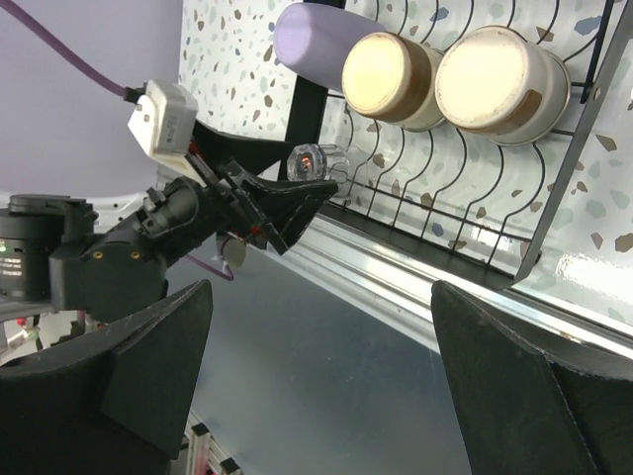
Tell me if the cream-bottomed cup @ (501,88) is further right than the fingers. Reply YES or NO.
YES.

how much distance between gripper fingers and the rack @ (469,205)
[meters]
0.279

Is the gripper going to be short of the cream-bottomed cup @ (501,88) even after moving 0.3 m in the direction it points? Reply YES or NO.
NO.

